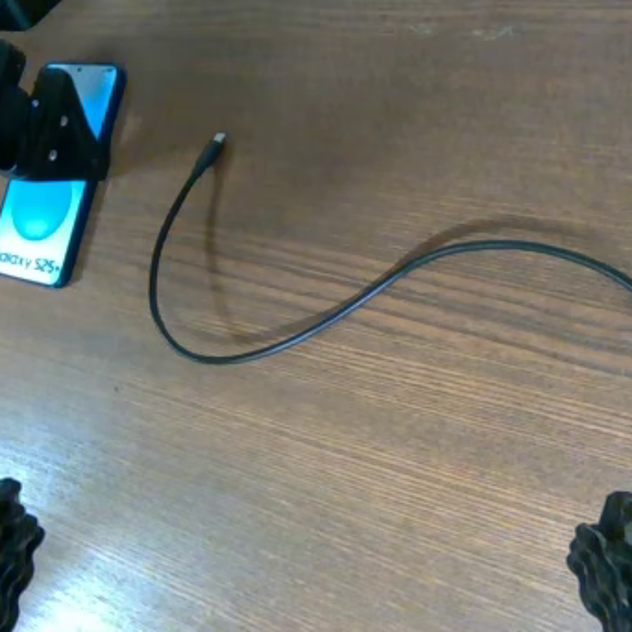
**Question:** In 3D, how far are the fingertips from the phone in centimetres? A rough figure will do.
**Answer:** 38 centimeters.

